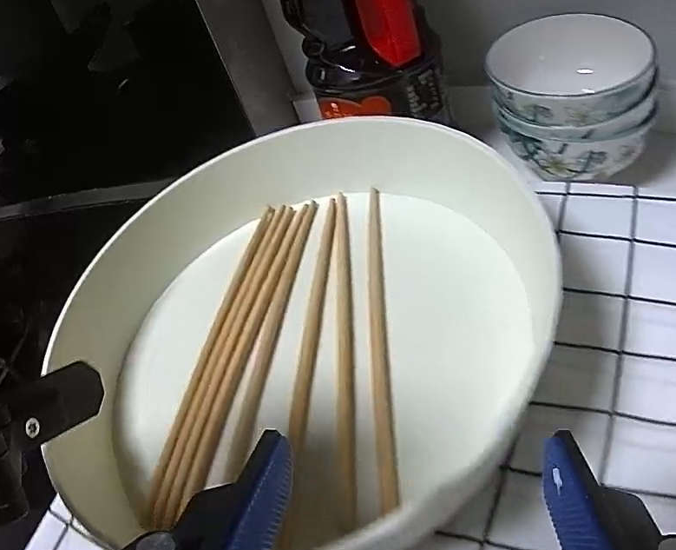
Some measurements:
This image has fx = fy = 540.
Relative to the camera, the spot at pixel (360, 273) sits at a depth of 328 mm.
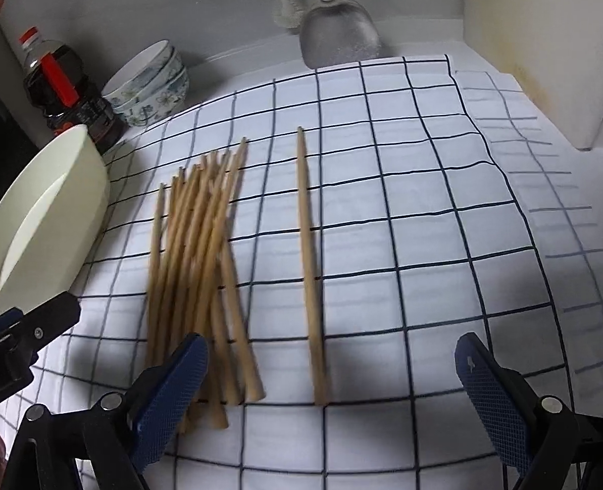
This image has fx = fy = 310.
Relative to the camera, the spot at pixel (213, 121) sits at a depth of 320 mm.
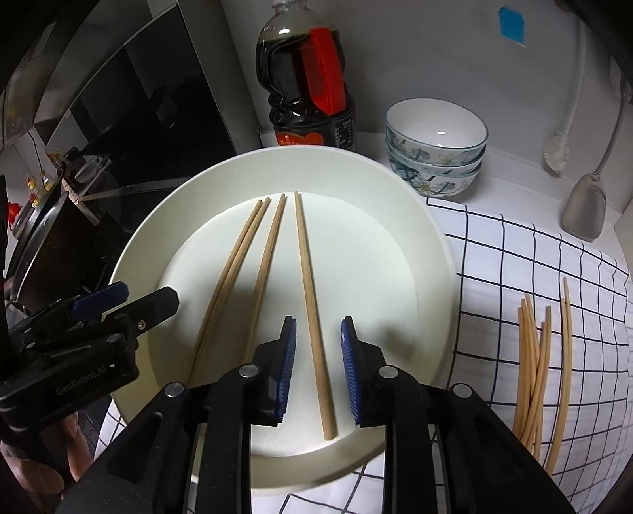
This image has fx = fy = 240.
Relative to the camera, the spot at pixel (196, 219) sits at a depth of 257 mm.
